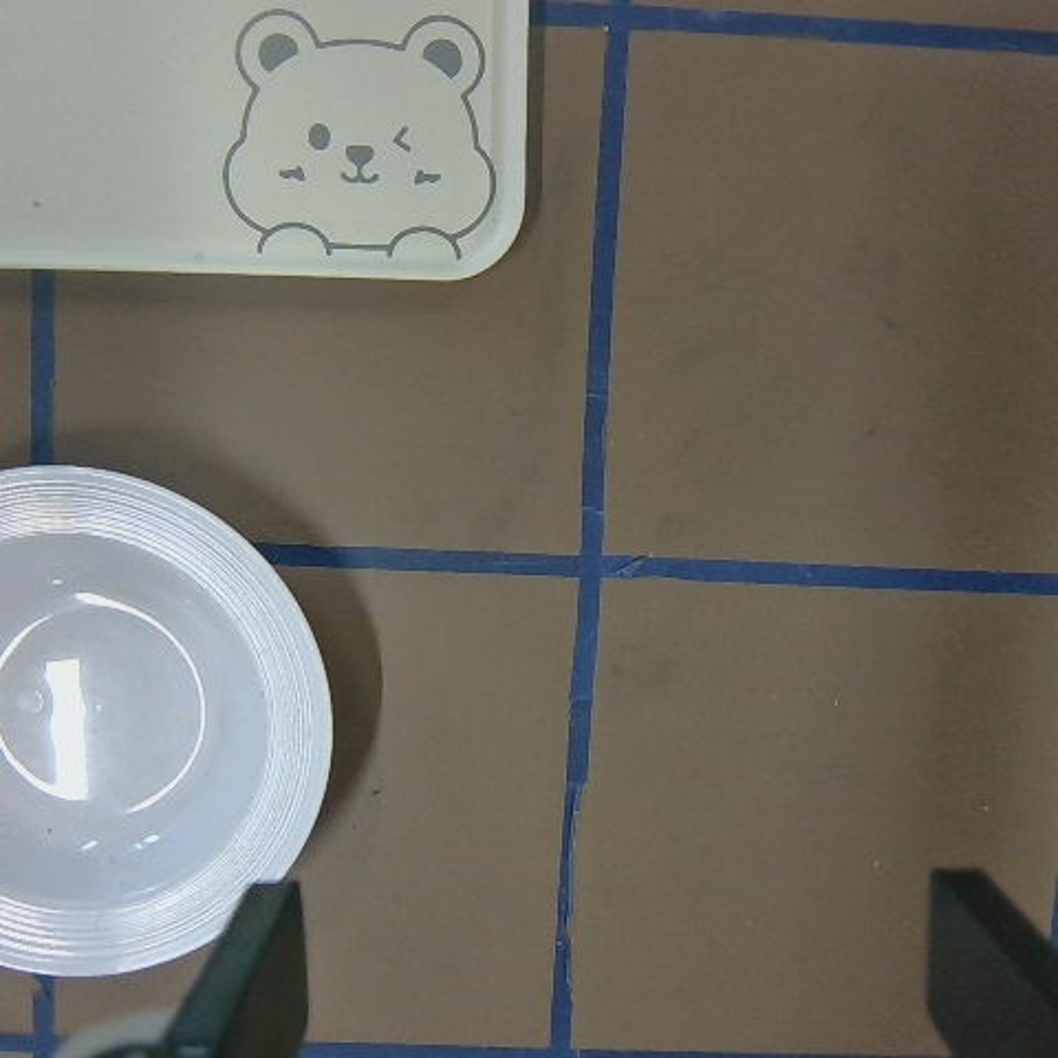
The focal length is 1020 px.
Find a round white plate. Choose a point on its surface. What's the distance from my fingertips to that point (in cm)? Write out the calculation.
Where the fingertips would meet: at (611, 905), depth ≈ 16.0 cm
Round white plate: at (80, 728), depth ≈ 46.2 cm
Ahead = object depth − fingertip depth = 46.2 − 16.0 = 30.2 cm
Right of the fingertips ≈ -22.1 cm
Down from the fingertips ≈ 3.4 cm
Total distance = √(ahead² + right² + down²) = √(30.2² + (-22.1)² + 3.4²) = 37.6 cm
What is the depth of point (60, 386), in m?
0.45
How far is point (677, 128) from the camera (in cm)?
44.5
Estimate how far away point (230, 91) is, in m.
0.43
